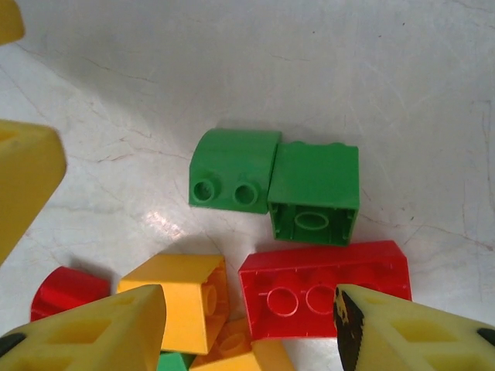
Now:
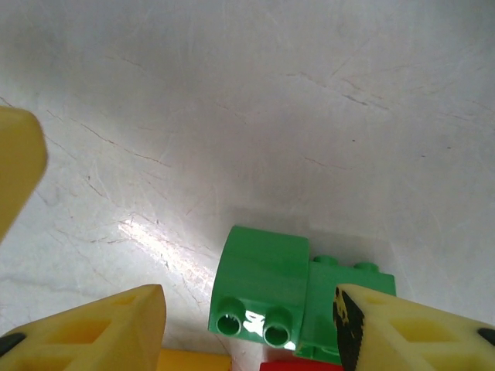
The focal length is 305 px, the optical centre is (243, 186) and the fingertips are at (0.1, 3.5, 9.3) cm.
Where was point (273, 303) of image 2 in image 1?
[242, 169]
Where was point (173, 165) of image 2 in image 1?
[160, 81]
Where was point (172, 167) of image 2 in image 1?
[159, 83]
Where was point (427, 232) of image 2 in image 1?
[391, 109]
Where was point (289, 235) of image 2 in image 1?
[264, 130]
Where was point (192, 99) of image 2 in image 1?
[171, 18]
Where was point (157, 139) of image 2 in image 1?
[144, 60]
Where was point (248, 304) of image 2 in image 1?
[220, 174]
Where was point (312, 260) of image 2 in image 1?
[282, 142]
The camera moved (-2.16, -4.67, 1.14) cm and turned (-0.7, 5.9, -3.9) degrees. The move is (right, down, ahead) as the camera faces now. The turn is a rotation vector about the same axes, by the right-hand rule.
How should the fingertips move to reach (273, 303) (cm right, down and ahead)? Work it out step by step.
Match in image 1: (242, 169)
Lens distortion: small
With the camera's turn undone = (242, 169) rotated by (0.7, -5.9, 3.9) degrees = (212, 164)
Shift in y = 164 - 303 = -139 px
Pixels from centre = 164 - 186 = -22 px
Depth = (focal length * move down - pixels from centre * move ahead) / shift = (305 * (-4.67) - (-22) * 1.14) / (-139) = (-1424.35 - (-25.08)) / (-139) = -1399.27 / (-139) = 10.1 cm
Right of the camera = (x - centre x) * depth / focal length = (273 - 243) * 10.1 / 305 = 1.0 cm
Down from the camera = (y - centre y) * depth / focal length = (303 - 186) * 10.1 / 305 = 3.9 cm
Offset = (right, down, depth) - fingertips = (1.0, 3.9, 10.1) - (0.1, 3.5, 9.3) = (0.9, 0.4, 0.8) cm
Would closing now pinch that exact spot? yes
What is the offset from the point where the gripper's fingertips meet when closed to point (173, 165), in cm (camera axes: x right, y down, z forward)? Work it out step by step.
Match in image 1: (160, 81)
Lens distortion: small
With the camera's turn undone = (160, 81) rotated by (0.7, -5.9, 3.9) degrees = (133, 67)
Shift in y = 67 - 165 = -98 px
Pixels from centre = 67 - 186 = -119 px
Depth = (focal length * move down - pixels from centre * move ahead) / shift = (305 * (-4.67) - (-119) * 1.14) / (-98) = (-1424.35 - (-135.66)) / (-98) = -1288.69 / (-98) = 13.1 cm
Right of the camera = (x - centre x) * depth / focal length = (173 - 243) * 13.1 / 305 = -3.0 cm
Down from the camera = (y - centre y) * depth / focal length = (165 - 186) * 13.1 / 305 = -0.9 cm
Offset = (right, down, depth) - fingertips = (-3.0, -0.9, 13.1) - (0.1, 3.5, 9.3) = (-3.1, -4.4, 3.8) cm
Would closing now pinch that exact spot? no
